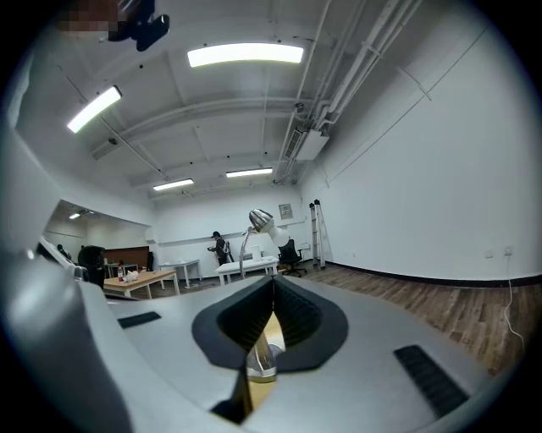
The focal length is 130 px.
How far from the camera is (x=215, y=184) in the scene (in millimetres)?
4462

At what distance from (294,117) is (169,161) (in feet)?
11.512

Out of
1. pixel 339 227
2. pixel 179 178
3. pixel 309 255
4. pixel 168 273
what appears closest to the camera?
pixel 168 273

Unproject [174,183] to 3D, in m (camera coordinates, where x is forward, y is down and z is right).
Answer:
(2.998, -0.833, -2.678)

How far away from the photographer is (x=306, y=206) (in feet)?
14.795

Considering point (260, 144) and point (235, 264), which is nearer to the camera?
point (235, 264)

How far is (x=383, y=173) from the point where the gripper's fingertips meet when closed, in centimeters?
243.1

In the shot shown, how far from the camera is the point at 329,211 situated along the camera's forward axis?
3.269 meters

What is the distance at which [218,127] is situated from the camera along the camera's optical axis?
2.436 meters

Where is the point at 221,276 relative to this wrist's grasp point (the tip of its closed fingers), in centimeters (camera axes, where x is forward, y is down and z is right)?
(149.0, 83.5, -68.8)

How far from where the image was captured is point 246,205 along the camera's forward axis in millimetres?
4674

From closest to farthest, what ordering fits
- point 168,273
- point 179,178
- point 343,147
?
point 168,273, point 343,147, point 179,178

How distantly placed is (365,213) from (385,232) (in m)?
0.528

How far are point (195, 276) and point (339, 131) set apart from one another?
19.966 ft

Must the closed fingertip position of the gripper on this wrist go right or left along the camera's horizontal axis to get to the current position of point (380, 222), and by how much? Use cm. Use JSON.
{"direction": "right", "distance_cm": 186.9}

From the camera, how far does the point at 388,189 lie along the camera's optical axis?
1574 millimetres

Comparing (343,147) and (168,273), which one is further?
(343,147)

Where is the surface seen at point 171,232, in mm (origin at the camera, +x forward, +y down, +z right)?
(4081, 755, -3784)

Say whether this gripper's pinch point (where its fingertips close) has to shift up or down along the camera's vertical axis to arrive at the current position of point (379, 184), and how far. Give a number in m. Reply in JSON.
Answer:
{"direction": "up", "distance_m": 0.522}

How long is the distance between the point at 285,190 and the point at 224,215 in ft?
8.249

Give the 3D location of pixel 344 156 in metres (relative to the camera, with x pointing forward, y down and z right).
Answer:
(2.406, -1.213, 1.563)

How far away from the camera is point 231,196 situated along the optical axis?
467.0 centimetres

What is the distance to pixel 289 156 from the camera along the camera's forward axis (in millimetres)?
3106

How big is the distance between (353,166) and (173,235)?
19.435 feet

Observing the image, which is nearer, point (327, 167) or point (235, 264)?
point (235, 264)

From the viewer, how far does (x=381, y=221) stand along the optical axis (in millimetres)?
1771

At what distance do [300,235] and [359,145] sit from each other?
11.505 feet
